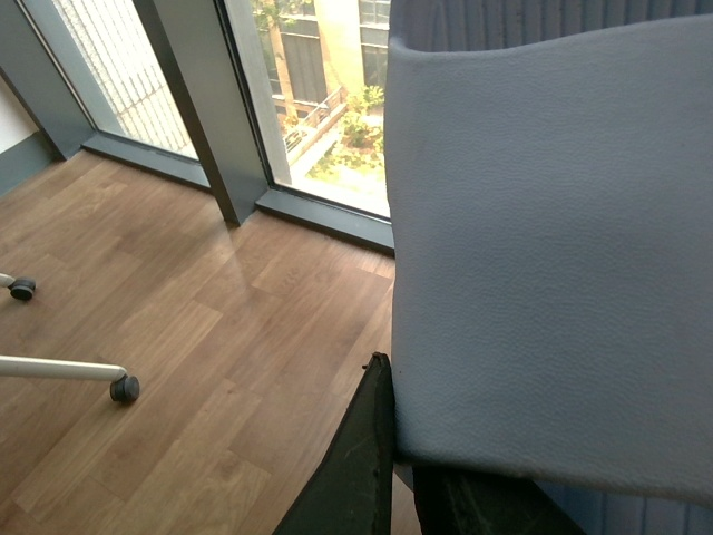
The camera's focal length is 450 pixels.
Which one is closer to the lens, the surface at <689, 361> or the surface at <64, 414>, in this image?
surface at <689, 361>
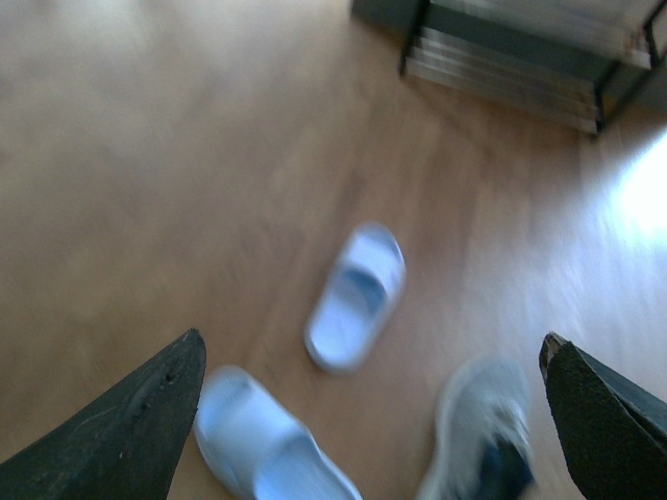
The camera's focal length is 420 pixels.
Which one is closer to the lens, the surface at <343, 216> or the surface at <359, 333>, in this image?
surface at <359, 333>
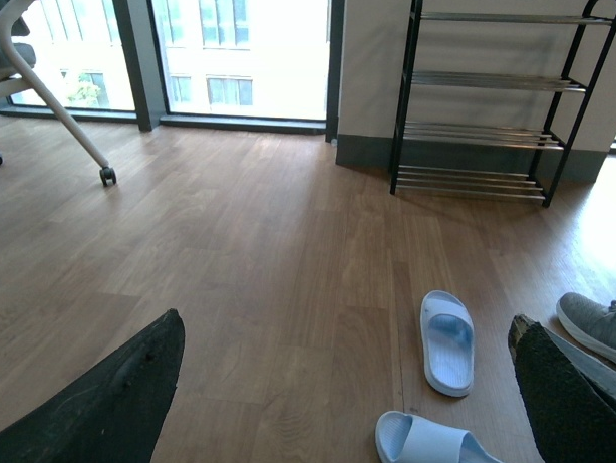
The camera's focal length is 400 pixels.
Which one is closer to the lens, the surface at <359, 130> or the surface at <292, 331>, in this image?
surface at <292, 331>
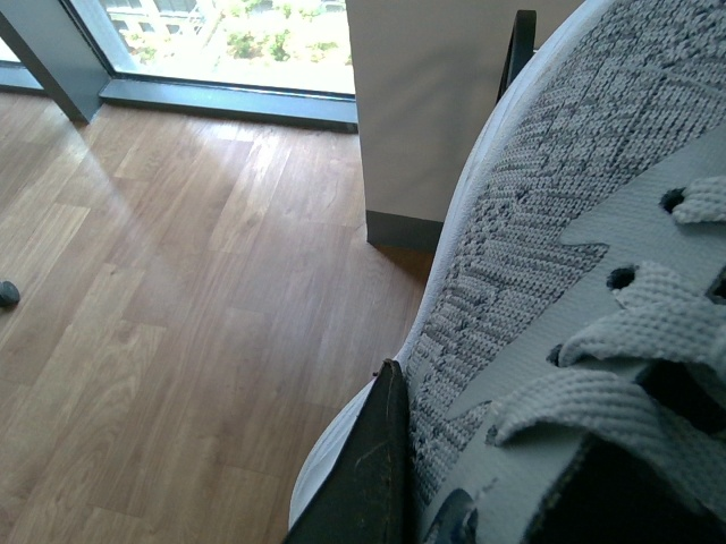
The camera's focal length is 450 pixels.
Which one is closer to the lens, the surface at <238, 341> or the surface at <109, 219>, in this image?
surface at <238, 341>
